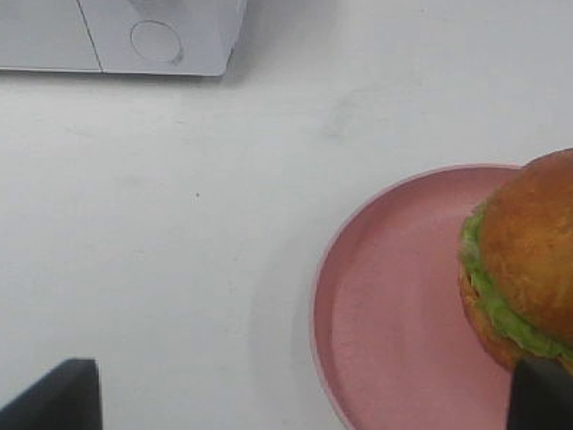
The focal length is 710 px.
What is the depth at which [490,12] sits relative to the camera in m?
0.580

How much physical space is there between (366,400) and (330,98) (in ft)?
0.789

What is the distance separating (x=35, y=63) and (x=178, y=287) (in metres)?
0.224

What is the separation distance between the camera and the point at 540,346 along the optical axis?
0.329 m

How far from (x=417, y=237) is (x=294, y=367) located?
11.1 centimetres

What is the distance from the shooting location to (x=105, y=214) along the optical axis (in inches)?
18.30

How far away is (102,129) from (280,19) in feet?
0.581

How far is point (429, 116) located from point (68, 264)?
26.2 centimetres

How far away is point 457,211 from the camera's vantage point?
0.433 meters

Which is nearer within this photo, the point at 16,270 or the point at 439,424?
the point at 439,424

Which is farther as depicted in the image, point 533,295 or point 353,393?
point 353,393

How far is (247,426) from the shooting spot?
365mm

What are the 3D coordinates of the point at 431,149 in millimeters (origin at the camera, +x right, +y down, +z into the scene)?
(99, -44, 483)

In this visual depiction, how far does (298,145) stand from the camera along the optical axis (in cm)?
49.5

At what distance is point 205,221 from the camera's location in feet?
1.495

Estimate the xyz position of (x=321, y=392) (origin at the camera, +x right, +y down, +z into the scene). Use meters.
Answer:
(0.018, 0.093, 0.374)

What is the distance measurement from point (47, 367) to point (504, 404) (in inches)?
9.60

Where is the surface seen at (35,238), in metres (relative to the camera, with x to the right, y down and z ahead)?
(-0.158, 0.015, 0.456)

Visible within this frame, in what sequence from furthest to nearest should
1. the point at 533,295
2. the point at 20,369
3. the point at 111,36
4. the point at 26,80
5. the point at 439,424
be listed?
the point at 26,80 > the point at 111,36 > the point at 20,369 > the point at 439,424 > the point at 533,295

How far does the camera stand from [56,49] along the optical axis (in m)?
0.521

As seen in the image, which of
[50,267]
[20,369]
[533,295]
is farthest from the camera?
[50,267]

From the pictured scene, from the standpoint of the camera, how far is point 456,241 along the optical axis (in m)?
0.425

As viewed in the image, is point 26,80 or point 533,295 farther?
point 26,80
